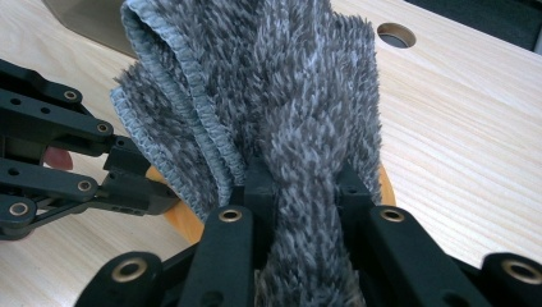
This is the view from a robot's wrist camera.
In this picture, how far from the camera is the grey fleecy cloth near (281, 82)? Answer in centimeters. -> 8.6 centimeters
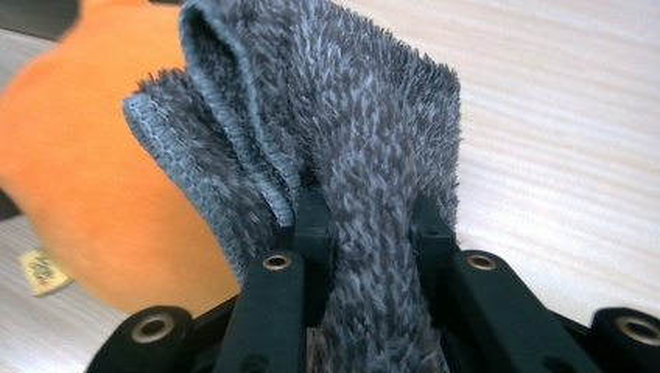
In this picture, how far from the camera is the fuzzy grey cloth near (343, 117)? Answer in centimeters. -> 8.7 centimeters
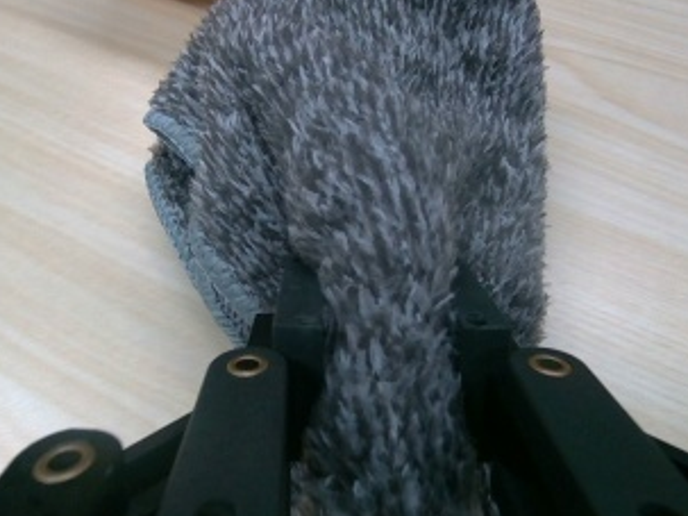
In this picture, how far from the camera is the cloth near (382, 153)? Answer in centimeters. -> 8.8 centimeters
